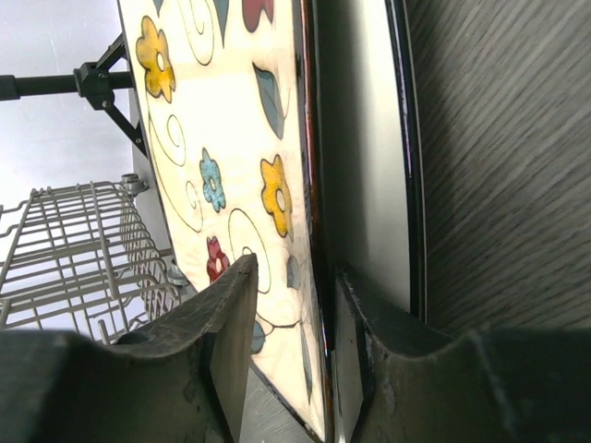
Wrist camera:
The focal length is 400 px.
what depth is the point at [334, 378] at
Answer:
14.6 cm.
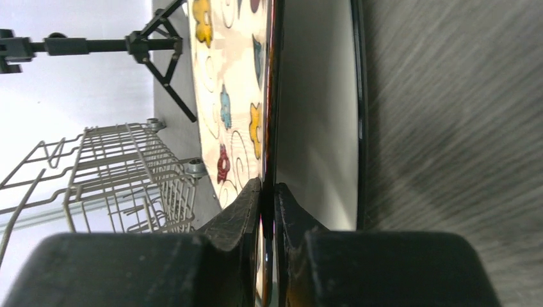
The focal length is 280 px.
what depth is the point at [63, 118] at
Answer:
65.7 cm.
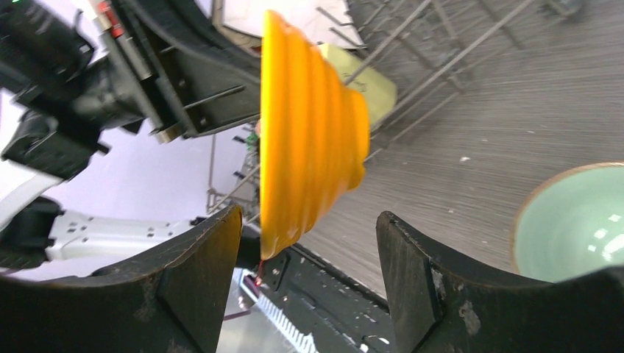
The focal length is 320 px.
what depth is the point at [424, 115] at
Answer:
42.2 cm.
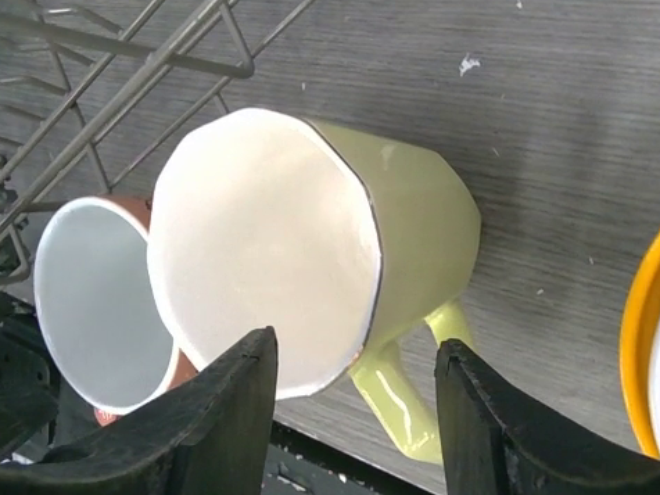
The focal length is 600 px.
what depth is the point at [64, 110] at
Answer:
35.5 cm.
